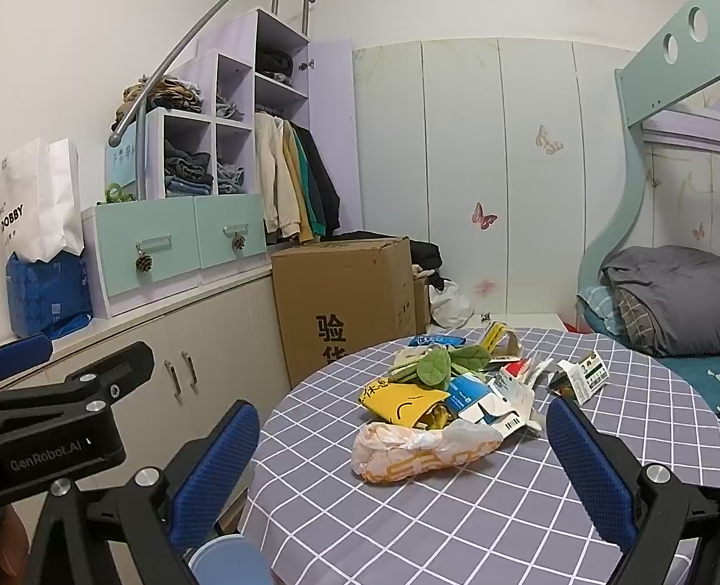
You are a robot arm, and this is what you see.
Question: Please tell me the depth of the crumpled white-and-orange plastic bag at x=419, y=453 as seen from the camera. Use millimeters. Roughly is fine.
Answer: Looks like 283 mm.

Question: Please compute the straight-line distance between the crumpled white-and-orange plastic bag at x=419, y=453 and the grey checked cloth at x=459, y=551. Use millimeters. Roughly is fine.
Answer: I get 97 mm.

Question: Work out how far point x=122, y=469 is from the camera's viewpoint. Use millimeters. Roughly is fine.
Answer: Depth: 657 mm.

